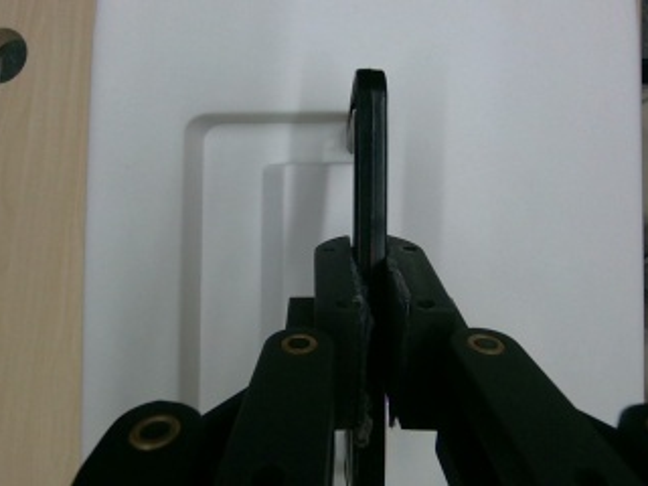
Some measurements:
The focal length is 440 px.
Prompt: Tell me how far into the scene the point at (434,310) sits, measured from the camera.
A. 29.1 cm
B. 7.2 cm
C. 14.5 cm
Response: B

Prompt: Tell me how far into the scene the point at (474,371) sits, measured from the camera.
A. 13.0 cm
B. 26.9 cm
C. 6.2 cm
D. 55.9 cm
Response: C

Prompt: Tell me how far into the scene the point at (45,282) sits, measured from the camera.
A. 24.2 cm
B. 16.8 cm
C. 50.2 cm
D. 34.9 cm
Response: D

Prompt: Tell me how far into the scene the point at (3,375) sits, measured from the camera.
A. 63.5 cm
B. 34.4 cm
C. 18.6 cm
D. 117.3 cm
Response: B

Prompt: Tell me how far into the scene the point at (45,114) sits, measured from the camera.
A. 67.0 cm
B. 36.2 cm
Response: B

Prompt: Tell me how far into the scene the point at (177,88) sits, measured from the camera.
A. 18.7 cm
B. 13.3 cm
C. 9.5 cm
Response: B

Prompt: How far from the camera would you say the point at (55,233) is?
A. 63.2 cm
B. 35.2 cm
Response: B

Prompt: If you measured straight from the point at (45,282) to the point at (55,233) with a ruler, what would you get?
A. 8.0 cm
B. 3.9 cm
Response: B

